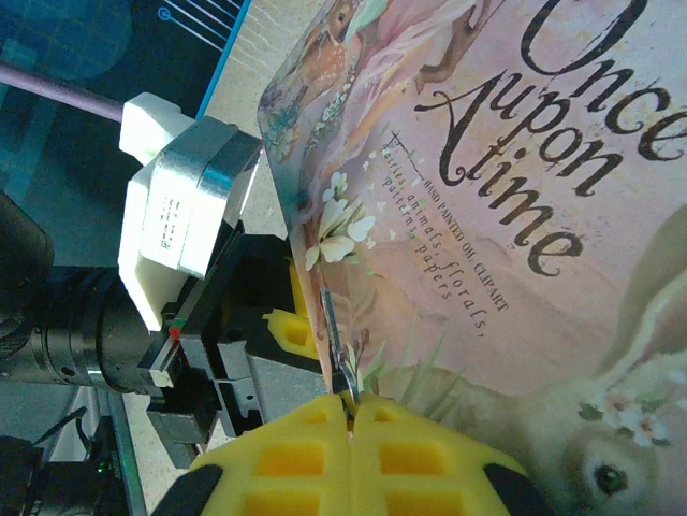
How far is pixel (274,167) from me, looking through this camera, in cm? 18.6 cm.
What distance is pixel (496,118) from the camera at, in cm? 10.3 cm.
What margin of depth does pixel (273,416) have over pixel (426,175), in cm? 4.5 cm.
